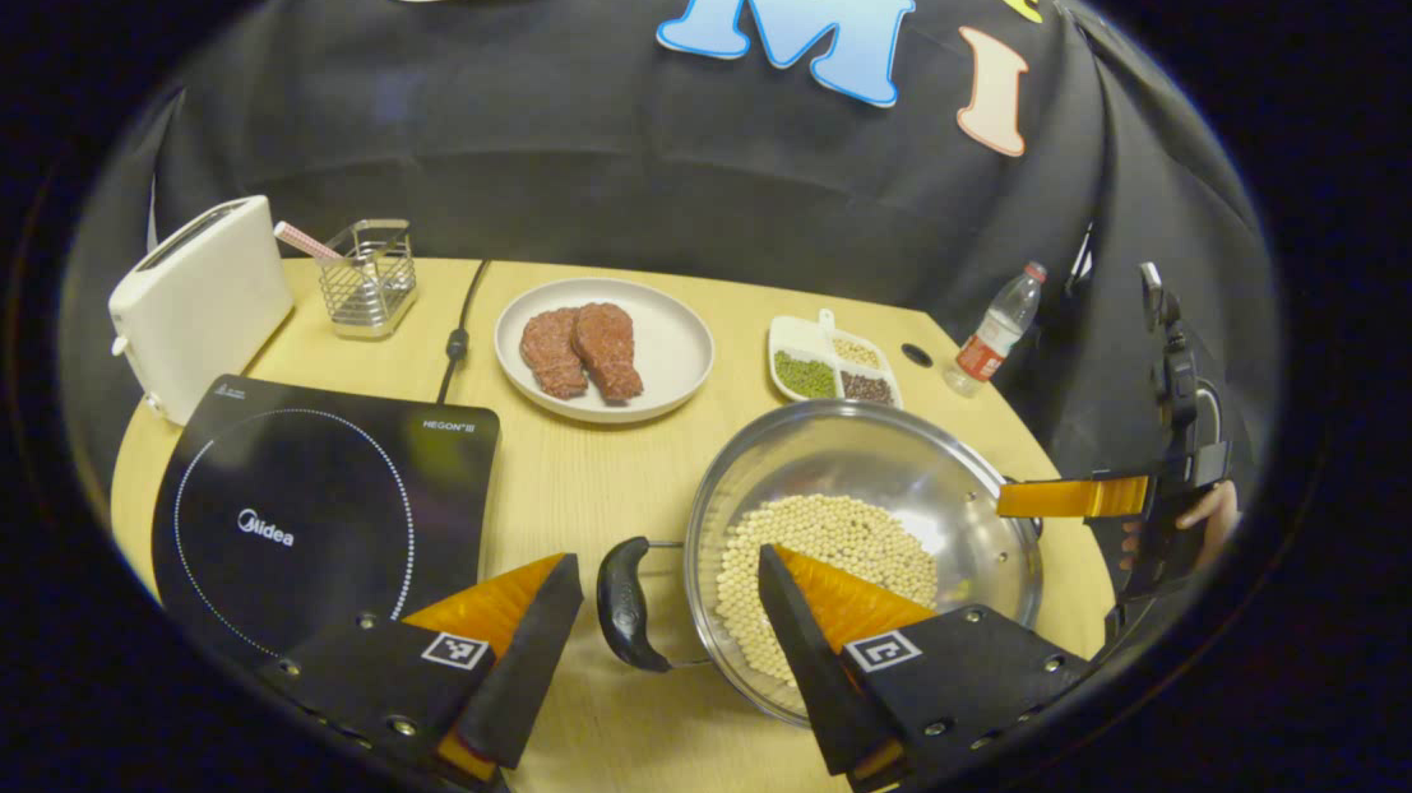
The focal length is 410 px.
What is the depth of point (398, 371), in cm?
32.2
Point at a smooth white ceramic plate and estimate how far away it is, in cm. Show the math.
Location: (675, 351)
Edges: (496, 350), (714, 350)
Size in pixels = 714 - 496 = 218 px
Physical size ≈ 21.1 cm
Distance from the camera = focal length × physical size / size in pixels = 410 × 21.1 / 218 = 39.7 cm
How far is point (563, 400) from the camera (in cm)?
33.4
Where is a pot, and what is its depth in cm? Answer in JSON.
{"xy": [856, 449], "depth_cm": 29.4}
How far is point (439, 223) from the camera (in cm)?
47.5
